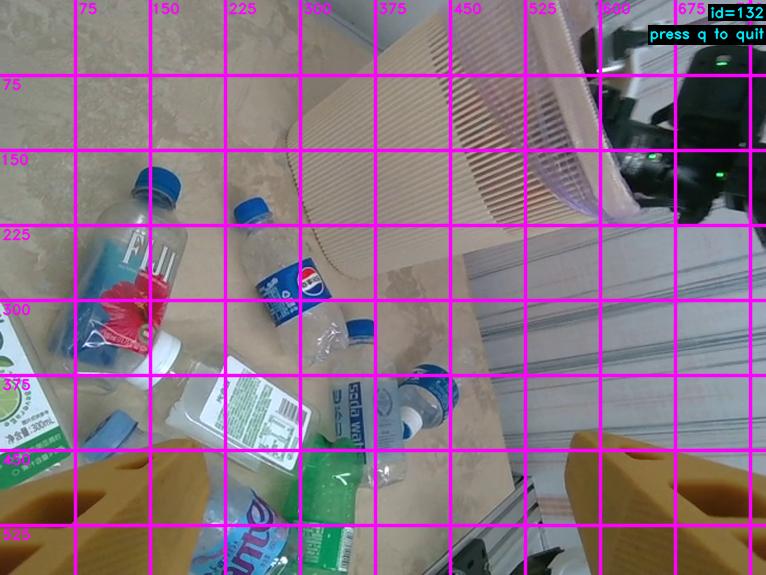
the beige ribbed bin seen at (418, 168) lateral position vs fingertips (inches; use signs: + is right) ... 1.3
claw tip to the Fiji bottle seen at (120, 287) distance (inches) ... 9.7
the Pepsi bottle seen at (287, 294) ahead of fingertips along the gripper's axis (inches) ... 11.3
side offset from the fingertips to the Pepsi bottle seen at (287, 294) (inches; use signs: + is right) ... -3.2
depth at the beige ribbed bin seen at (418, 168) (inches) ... 16.4
